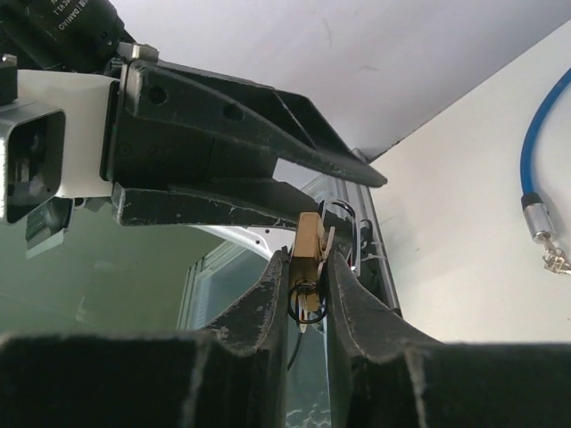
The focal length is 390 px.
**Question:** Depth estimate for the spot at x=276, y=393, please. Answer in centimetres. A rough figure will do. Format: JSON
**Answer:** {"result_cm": 7}

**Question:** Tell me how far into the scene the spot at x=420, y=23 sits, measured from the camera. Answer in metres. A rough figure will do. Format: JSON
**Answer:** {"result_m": 0.60}

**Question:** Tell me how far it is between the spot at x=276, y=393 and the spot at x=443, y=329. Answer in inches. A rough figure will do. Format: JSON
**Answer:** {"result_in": 17}

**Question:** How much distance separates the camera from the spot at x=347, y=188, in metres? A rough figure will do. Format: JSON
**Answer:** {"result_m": 0.72}

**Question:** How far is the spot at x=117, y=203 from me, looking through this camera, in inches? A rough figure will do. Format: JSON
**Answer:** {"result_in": 7}

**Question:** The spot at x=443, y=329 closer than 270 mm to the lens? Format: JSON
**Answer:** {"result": false}

